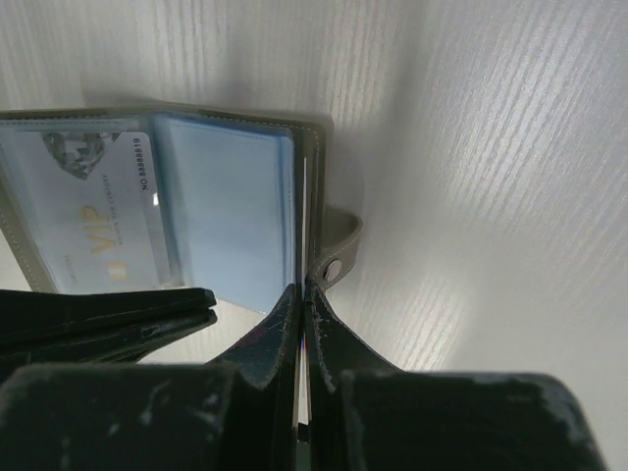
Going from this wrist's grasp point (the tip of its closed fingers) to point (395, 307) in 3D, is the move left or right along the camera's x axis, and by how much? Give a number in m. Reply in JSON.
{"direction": "right", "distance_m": 0.046}

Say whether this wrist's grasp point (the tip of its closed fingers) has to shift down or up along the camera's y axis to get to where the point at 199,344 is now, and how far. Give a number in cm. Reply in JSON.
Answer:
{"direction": "down", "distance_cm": 5.2}

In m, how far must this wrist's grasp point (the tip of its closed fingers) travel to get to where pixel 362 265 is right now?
0.049

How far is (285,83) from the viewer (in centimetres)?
15.2

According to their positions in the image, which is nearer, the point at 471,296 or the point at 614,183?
the point at 614,183

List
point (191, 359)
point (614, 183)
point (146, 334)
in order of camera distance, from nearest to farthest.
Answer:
1. point (146, 334)
2. point (614, 183)
3. point (191, 359)

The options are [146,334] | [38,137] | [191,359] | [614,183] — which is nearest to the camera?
[146,334]

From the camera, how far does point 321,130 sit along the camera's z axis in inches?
6.13

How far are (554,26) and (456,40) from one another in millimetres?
29

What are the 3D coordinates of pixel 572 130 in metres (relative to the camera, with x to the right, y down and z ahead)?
(0.091, -0.038, 0.134)

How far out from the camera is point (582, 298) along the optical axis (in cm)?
16.7

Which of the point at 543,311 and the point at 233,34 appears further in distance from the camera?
the point at 543,311

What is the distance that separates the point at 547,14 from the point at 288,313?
122 millimetres

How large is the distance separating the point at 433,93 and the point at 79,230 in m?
0.171

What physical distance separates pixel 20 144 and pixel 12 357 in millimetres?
106

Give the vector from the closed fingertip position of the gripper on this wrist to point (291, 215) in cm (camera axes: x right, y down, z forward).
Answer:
(-0.6, -3.0, 1.8)

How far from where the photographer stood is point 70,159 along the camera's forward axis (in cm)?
16.7

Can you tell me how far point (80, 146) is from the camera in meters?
0.165

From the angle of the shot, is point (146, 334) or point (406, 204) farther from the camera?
point (406, 204)

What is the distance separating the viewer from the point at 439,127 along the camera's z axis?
5.73 inches

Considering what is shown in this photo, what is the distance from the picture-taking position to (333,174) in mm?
167

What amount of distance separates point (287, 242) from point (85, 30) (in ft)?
0.412

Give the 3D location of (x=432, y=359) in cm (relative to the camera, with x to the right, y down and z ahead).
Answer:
(6.5, 6.6, 21.1)

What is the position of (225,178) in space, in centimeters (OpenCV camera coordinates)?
(-3.9, -2.7, 16.9)

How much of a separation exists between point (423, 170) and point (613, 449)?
0.197 meters

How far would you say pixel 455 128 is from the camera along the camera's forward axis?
14.4 centimetres

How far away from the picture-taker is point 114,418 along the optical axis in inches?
1.21
